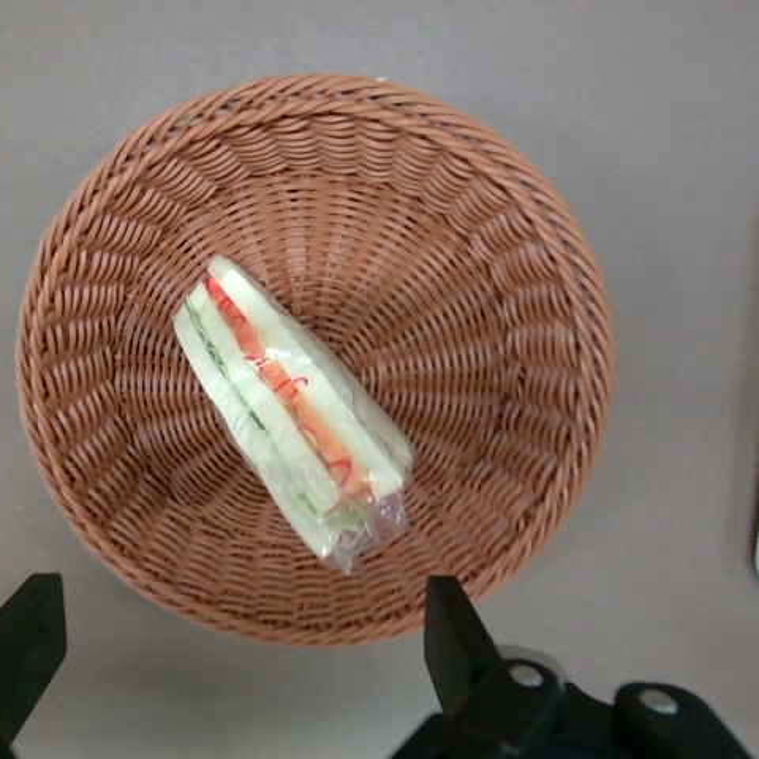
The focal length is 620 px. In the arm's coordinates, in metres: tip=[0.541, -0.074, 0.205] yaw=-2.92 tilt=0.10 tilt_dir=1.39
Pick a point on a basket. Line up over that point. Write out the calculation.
Basket: pixel (405, 233)
Going straight down, the gripper lands at: (273, 455)
Gap right in the image ≈ 0.064 m
Gap up in the image ≈ 0.088 m
Image right, in the arm's axes = (cos(yaw), sin(yaw)) = (cos(-2.92), sin(-2.92)) = (-0.976, -0.220)
Image up, in the arm's axes = (-sin(yaw), cos(yaw)) = (0.220, -0.976)
Move = gap right * image right + gap up * image up = 0.064 * (-0.976, -0.220) + 0.088 * (0.220, -0.976) = (-0.043, -0.100) m
Goal = tip + move = (0.541, -0.074) + (-0.043, -0.100) = (0.498, -0.174) m
Length of the move = sqrt((-0.043)^2 + (-0.100)^2) = 0.109 m
Already lined up (within 0.02 m)? 0.109 >= 0.02, so no
